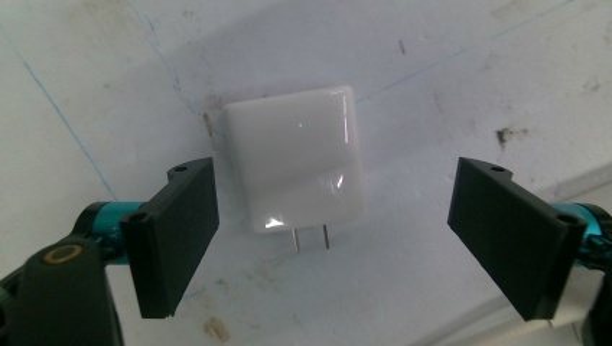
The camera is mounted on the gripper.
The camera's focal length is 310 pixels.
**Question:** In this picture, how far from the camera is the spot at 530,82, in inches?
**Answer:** Approx. 5.0 inches

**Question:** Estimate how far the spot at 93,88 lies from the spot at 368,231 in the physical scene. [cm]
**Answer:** Approx. 13.4 centimeters

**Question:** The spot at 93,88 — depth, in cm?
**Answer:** Approx. 13.0 centimeters

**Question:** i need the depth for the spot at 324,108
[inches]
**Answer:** Approx. 5.0 inches

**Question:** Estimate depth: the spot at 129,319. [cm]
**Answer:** Approx. 15.7 centimeters

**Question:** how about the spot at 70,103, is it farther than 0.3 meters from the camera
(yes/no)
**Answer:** No

